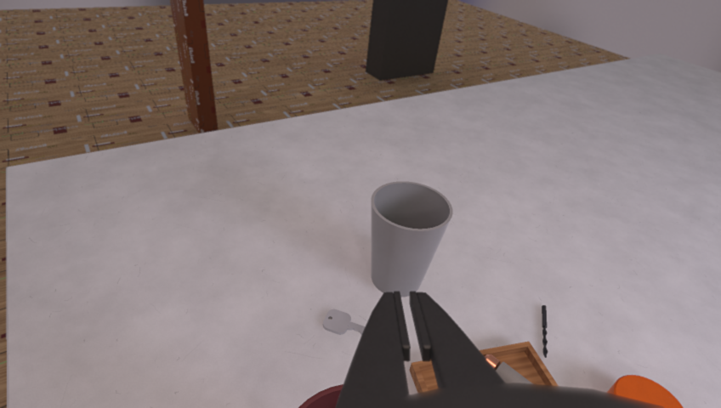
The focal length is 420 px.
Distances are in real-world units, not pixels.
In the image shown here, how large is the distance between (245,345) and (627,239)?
1.671 feet

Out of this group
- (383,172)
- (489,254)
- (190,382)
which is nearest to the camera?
(190,382)

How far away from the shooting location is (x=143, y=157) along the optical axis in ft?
2.00

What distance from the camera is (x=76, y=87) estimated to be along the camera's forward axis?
2357 millimetres

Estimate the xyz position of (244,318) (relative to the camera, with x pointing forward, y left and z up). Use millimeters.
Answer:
(404, 112, -110)

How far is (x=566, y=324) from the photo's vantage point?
1.437ft

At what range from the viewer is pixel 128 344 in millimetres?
370

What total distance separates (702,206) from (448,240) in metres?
0.44

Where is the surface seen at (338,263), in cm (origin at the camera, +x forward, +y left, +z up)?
(47.7, 2.5, -6.7)

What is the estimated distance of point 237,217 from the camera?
1.718 ft

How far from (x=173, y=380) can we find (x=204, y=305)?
7.9 centimetres

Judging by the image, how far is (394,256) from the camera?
0.40 meters

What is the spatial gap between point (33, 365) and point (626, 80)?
1366mm

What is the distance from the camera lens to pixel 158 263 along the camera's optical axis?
449 millimetres

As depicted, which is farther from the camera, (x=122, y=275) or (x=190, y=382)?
(x=122, y=275)

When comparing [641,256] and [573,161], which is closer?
[641,256]

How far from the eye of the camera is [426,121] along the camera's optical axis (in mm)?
805
